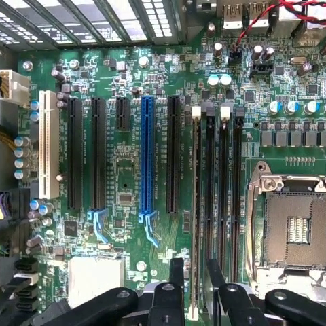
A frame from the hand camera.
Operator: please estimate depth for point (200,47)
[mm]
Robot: ~209 mm
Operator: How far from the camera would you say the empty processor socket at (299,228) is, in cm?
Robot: ~19.8 cm
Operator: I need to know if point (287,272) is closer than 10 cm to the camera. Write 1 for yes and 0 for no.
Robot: 0
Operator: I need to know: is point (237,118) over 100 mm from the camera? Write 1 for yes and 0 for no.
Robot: 1
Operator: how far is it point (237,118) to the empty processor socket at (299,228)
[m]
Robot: ~0.097 m
